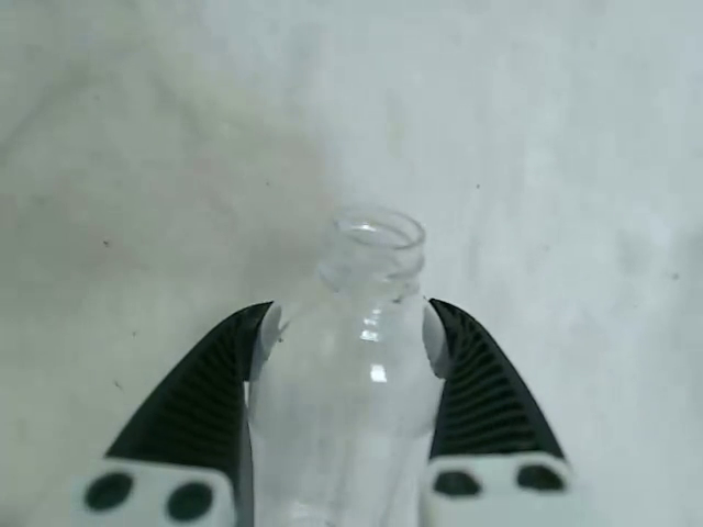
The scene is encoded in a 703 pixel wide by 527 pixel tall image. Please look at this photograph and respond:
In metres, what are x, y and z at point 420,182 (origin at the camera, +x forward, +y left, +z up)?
(0.124, -0.015, 0.020)

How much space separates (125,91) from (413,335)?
0.302 feet

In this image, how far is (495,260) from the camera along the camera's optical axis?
5.18 inches

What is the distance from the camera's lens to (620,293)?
13.6 centimetres

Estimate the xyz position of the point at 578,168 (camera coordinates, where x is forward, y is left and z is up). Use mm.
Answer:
(124, -54, 24)

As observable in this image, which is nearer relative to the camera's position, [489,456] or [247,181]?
[489,456]

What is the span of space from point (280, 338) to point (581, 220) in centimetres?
8.4

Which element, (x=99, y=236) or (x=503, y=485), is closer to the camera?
(x=503, y=485)

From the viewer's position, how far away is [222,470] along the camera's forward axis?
8.1 cm

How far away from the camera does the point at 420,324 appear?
132mm

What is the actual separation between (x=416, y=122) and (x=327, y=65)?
2.5 centimetres

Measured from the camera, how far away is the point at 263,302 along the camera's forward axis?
0.133m

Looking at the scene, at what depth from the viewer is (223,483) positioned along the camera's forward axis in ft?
0.243

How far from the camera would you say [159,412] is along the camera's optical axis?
9.0cm

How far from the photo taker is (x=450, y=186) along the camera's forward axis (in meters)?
0.125

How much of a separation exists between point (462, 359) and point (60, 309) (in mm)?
106

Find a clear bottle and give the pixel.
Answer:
(380, 247)
